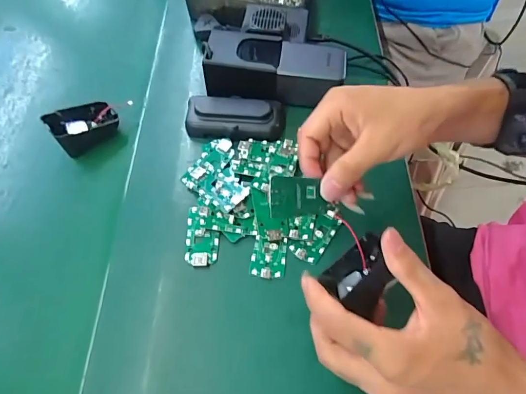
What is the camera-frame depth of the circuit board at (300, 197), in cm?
30.0
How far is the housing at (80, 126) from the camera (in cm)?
42.6
